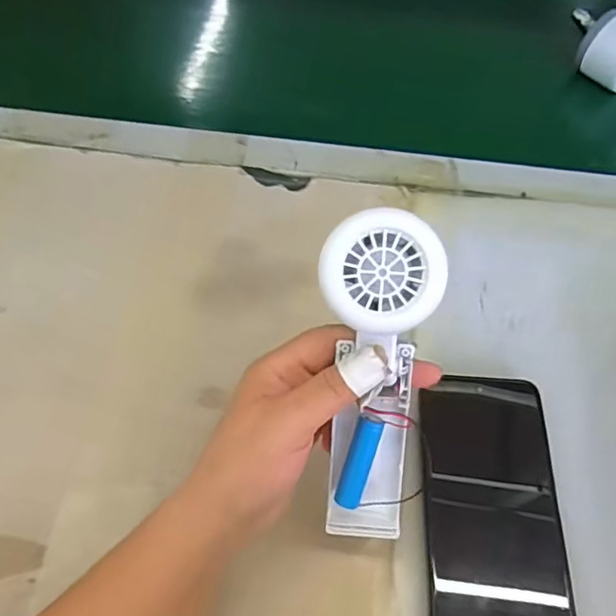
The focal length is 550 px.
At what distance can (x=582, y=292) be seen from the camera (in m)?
0.408

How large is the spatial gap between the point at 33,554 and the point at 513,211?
0.420 metres

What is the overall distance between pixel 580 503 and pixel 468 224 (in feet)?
0.707

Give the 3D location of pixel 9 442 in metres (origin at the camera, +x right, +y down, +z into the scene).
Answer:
(-0.194, 0.087, 0.360)

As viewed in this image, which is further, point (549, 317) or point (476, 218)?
point (476, 218)

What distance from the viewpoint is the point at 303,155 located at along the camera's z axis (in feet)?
1.592

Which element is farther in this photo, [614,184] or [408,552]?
[614,184]

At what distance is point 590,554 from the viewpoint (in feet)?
1.028

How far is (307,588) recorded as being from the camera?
308 mm

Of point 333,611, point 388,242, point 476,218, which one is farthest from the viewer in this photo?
point 476,218

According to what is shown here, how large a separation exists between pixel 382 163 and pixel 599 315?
0.696 feet

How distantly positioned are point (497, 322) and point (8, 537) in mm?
349

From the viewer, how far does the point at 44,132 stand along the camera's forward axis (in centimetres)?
50.5

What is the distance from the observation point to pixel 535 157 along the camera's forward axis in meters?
0.618

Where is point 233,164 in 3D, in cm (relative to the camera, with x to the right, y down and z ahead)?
(-6.5, -12.5, 48.1)

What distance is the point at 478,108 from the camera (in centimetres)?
63.7

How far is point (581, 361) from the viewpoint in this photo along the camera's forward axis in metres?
0.380

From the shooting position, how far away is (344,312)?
0.819ft

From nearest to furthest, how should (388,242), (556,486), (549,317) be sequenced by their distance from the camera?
1. (388,242)
2. (556,486)
3. (549,317)

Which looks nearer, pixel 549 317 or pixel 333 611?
pixel 333 611

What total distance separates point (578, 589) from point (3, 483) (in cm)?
34.7

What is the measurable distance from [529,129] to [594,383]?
34.6 centimetres

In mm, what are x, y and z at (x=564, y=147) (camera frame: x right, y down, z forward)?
(278, -174, 600)
